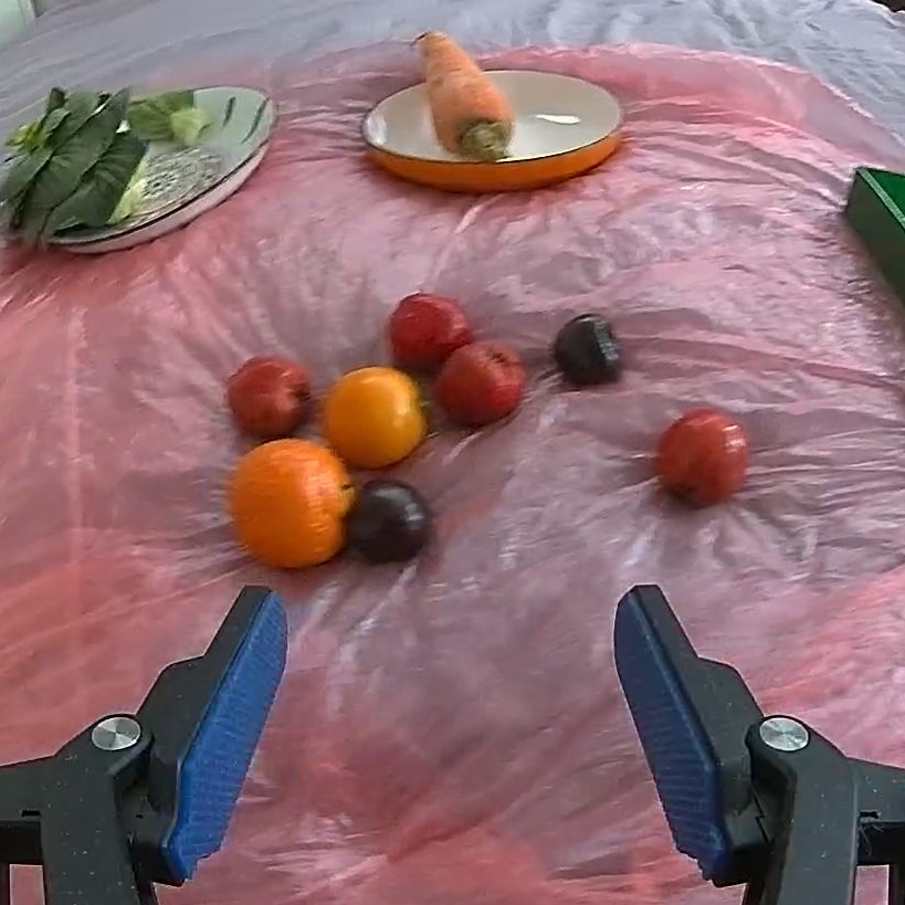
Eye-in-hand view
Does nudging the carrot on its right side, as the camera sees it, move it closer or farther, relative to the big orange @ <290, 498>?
Closer.
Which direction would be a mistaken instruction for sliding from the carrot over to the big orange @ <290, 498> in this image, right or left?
Right.
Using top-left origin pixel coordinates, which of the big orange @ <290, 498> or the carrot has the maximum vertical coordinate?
The big orange.
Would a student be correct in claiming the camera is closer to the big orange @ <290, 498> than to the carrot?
Yes.
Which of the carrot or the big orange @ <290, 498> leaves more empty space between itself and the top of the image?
The big orange.
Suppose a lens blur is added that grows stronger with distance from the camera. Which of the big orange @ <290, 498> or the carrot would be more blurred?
The carrot.
